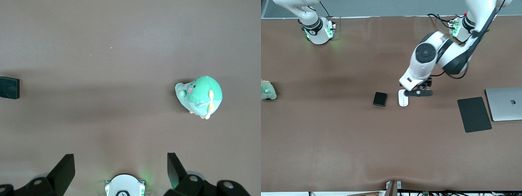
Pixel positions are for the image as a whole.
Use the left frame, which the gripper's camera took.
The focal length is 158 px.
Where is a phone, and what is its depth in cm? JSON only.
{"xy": [9, 88], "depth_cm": 62.8}
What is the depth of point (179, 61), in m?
0.605
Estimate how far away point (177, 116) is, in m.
0.660
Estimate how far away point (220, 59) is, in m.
0.599
